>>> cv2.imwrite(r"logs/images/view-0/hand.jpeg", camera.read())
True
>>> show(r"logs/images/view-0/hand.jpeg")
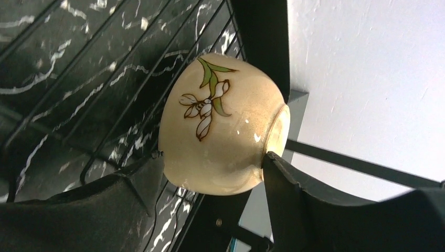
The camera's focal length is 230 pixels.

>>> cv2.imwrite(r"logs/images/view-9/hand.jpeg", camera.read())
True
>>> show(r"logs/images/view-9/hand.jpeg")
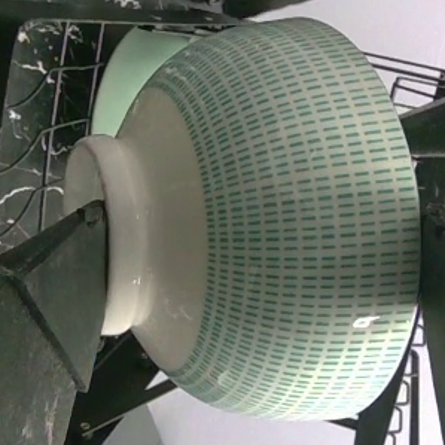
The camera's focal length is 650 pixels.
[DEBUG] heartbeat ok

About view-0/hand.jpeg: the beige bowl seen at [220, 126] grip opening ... 8.8cm
